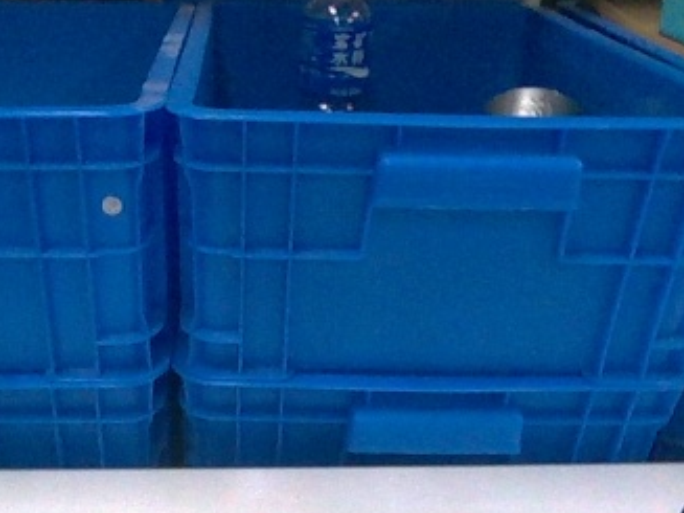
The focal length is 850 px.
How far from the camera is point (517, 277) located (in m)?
0.487

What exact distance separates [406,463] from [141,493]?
166 millimetres

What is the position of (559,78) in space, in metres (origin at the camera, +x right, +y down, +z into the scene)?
(0.181, -0.148, 0.763)

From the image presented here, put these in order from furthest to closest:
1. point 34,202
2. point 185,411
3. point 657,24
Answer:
point 657,24
point 185,411
point 34,202

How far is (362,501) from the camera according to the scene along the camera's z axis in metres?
0.477

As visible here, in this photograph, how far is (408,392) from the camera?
20.03 inches

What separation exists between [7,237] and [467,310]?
0.257m

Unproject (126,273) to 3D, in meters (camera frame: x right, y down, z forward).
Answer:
(-0.118, 0.009, 0.456)

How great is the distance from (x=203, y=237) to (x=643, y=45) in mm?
392

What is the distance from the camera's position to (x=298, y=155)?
440mm

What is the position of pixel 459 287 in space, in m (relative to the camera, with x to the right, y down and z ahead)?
(0.064, 0.019, 0.485)

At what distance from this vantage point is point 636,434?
545 mm

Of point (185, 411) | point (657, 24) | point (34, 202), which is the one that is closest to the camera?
point (34, 202)

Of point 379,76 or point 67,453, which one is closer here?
point 67,453

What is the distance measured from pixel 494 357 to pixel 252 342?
14.3 centimetres

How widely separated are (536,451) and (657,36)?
0.354 meters

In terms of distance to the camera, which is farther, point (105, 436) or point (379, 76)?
point (379, 76)

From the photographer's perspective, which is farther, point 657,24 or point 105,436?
point 657,24

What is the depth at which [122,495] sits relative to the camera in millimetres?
464

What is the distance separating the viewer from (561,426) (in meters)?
0.533

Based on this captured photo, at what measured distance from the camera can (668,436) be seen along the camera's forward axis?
1.963 feet

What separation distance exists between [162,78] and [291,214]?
113mm

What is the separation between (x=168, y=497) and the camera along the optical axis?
466 mm
